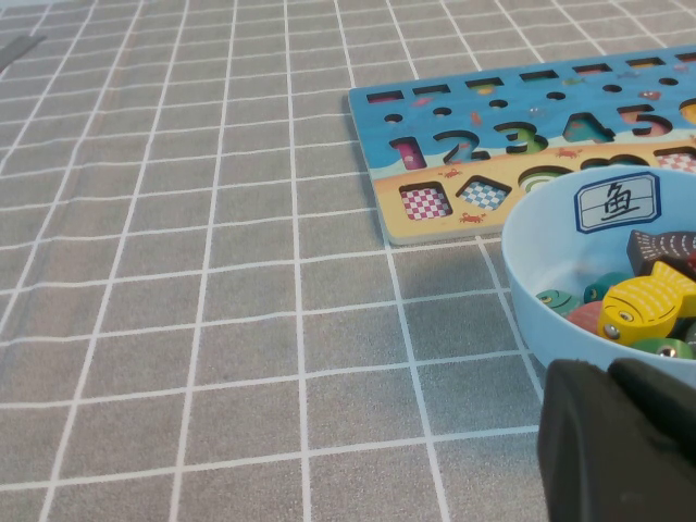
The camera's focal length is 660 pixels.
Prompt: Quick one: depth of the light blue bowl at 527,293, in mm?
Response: 247 mm or so.

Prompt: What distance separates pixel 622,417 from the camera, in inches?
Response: Depth: 3.5 in.

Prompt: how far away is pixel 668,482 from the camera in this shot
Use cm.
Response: About 7.1 cm from the camera.

